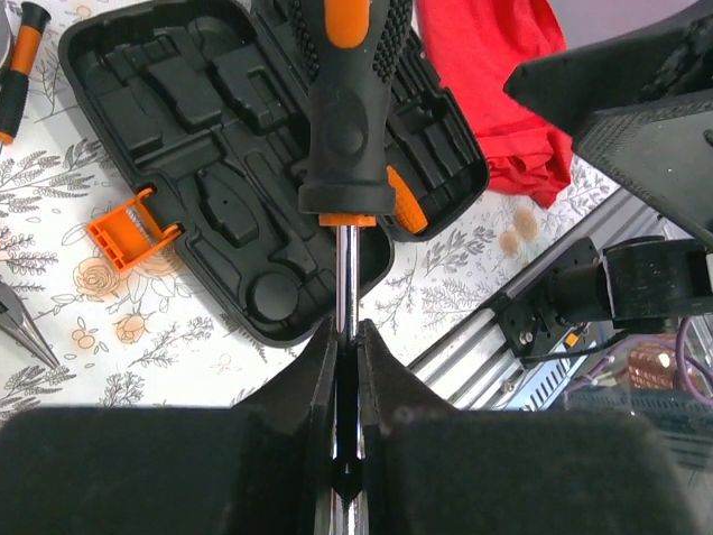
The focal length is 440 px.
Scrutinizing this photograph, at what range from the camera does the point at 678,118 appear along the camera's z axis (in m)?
0.119

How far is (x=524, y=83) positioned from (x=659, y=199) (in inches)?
3.01

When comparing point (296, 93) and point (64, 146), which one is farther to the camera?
point (296, 93)

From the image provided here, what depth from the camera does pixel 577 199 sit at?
56.8cm

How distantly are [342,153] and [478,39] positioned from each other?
0.471m

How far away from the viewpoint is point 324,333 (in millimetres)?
127

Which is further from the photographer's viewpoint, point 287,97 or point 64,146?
point 287,97

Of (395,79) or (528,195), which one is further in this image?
(528,195)

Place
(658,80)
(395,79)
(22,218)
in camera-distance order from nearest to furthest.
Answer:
1. (658,80)
2. (22,218)
3. (395,79)

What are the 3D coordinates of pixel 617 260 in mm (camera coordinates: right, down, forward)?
(240, -6, 398)

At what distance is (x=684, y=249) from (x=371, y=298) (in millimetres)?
272

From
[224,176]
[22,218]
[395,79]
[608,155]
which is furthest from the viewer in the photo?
[395,79]

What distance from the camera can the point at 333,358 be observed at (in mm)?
106

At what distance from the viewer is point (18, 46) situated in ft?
0.890

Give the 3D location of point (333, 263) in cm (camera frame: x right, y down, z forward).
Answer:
(-1.9, -0.4, 35.9)

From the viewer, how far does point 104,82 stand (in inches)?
11.61

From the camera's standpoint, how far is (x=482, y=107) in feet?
1.522

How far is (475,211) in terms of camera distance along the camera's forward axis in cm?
46.6

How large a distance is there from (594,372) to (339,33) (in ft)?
1.764

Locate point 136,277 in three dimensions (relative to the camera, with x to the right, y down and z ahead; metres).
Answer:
(-0.148, 0.007, 0.291)

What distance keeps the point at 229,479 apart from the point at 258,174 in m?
0.327

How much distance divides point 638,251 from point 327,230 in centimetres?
27.6

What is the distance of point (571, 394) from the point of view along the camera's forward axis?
0.487 metres
